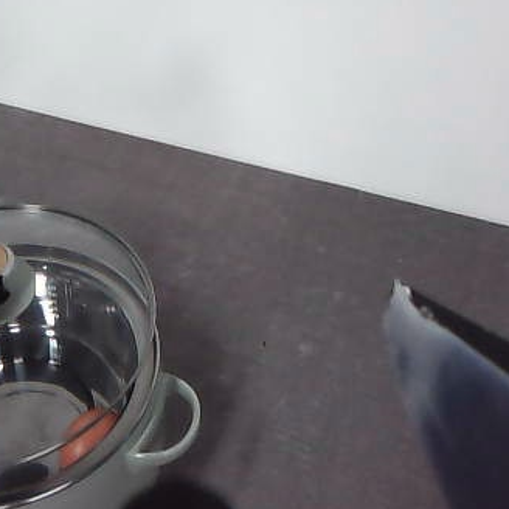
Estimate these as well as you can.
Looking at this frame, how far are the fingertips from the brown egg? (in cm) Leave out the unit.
42.1
